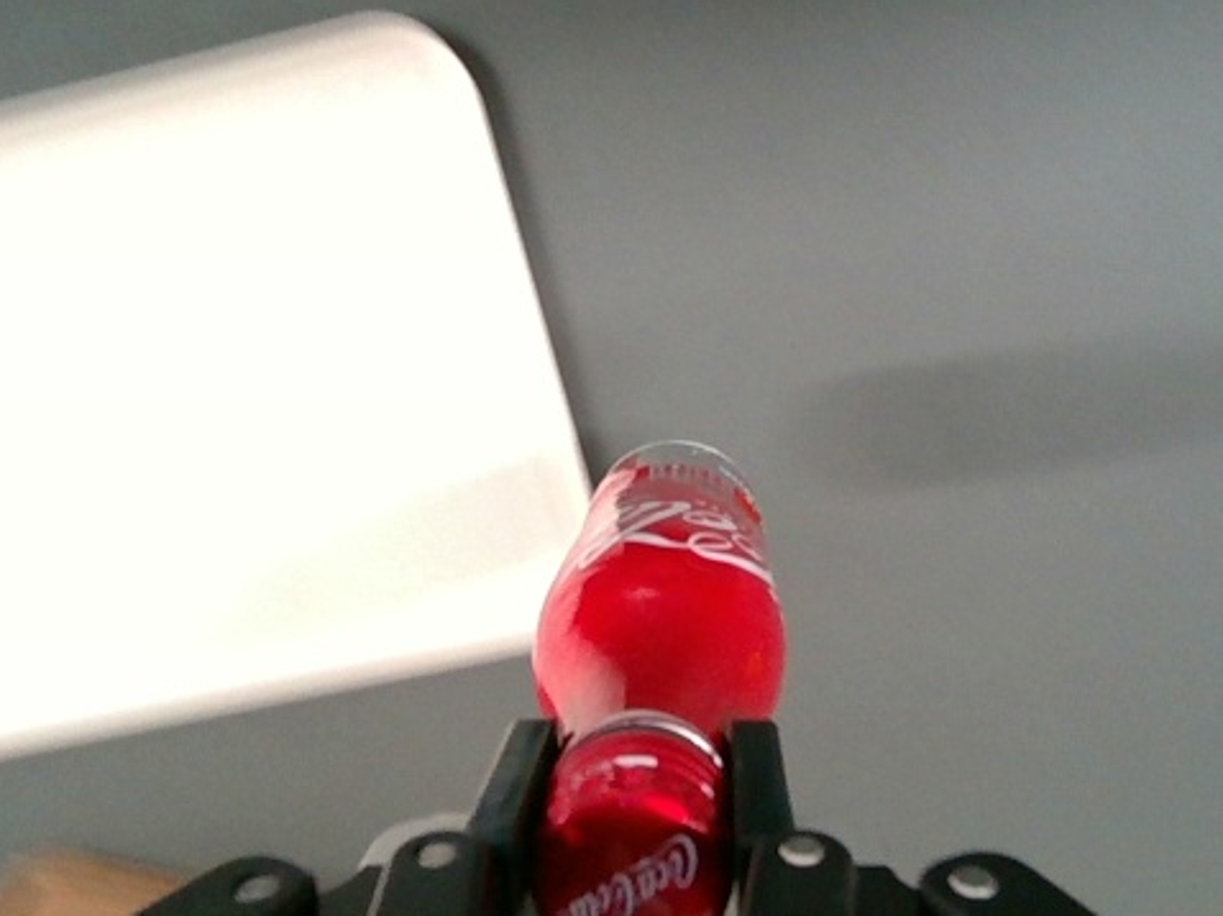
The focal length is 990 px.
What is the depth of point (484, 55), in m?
0.377
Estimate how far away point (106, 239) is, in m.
0.393
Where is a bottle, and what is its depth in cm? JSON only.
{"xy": [661, 628], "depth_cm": 17.5}
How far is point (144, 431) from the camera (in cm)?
41.8
